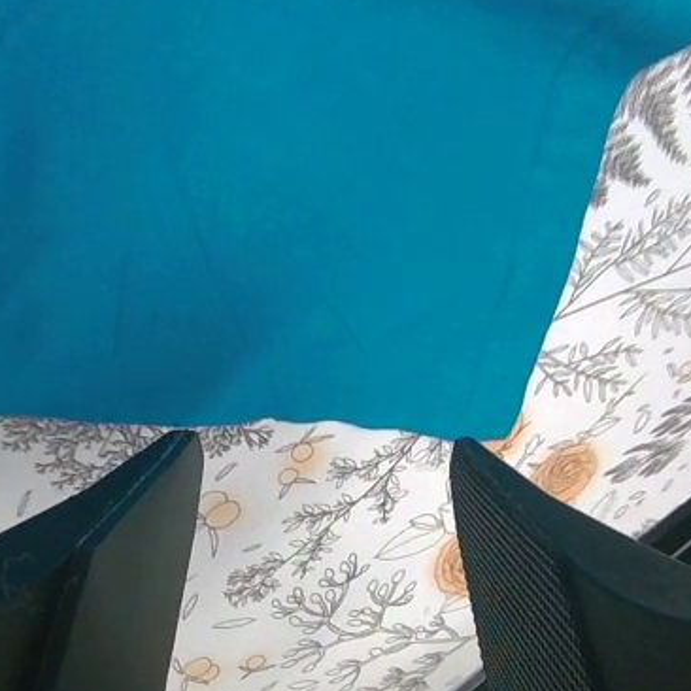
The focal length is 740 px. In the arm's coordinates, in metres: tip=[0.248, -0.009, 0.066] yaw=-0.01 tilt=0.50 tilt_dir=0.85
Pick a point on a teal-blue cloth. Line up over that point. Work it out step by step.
Teal-blue cloth: pixel (163, 163)
Going straight down, the gripper lands at: (254, 335)
Offset right in the image ≈ -0.019 m
Offset up in the image ≈ 0.046 m
Image right, in the arm's axes = (cos(yaw), sin(yaw)) = (cos(-0.01), sin(-0.01)) = (1.000, -0.010)
Image up, in the arm's axes = (-sin(yaw), cos(yaw)) = (0.010, 1.000)
Move = offset right × image right + offset up × image up = -0.019 × (1.000, -0.010) + 0.046 × (0.010, 1.000) = (-0.019, 0.046) m
Target = tip + move = (0.248, -0.009) + (-0.019, 0.046) = (0.229, 0.037) m
Length of the move = √((-0.019)² + 0.046²) = 0.050 m
Lined up already (within 0.02 m)? 0.050 ≥ 0.02, so no
